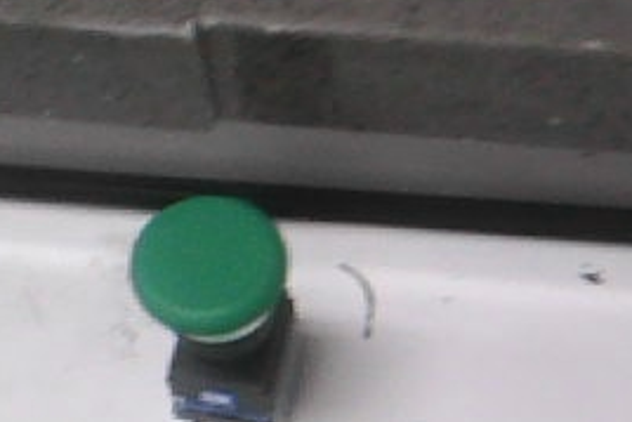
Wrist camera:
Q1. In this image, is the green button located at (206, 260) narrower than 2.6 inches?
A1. Yes.

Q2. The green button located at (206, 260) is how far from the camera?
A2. 27.5 centimetres.

